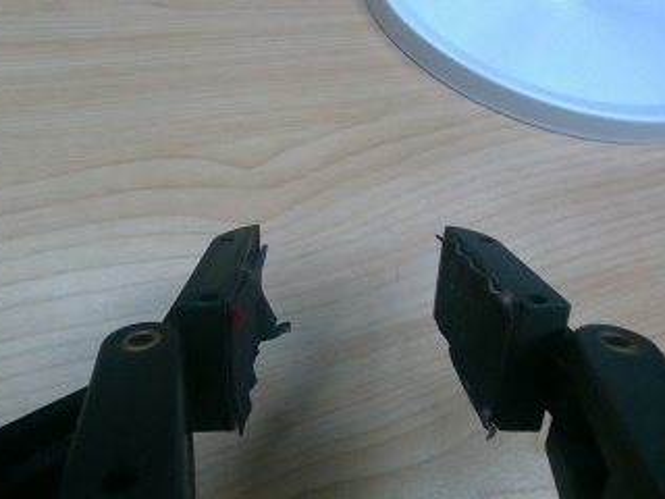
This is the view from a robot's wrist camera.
- Work out how far the surface at 158,371 is from the camera's viewpoint. I need it in centimeters. Round it. Say it as you would aloud.
- six centimetres
- Say whether the surface at 13,121 is located less than 36 centimetres from the camera that shot this. (Y/N)
- Y
- In terms of depth, which comes first from the camera: the surface at 609,310 or the surface at 194,94?
- the surface at 609,310
- I'd like the distance from the camera to the surface at 350,69. I need it in centimeters. Round it. Say it as you would aloud.
- twenty centimetres
- I want to know how far the surface at 389,221 is from the camera. I need it in centimeters. Round it. Say it as you would aloud.
- sixteen centimetres
